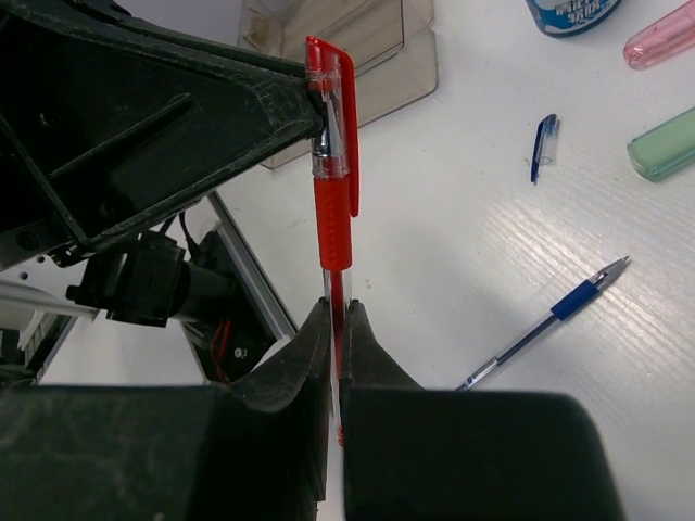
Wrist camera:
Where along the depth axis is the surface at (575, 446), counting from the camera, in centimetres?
3.1 centimetres.
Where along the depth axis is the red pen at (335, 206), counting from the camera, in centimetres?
12.1 centimetres.
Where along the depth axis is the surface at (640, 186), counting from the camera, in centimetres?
25.9 centimetres.
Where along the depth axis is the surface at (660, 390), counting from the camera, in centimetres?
22.6 centimetres.
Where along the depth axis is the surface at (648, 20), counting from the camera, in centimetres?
28.3 centimetres.
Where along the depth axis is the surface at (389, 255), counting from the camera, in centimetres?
36.6 centimetres.
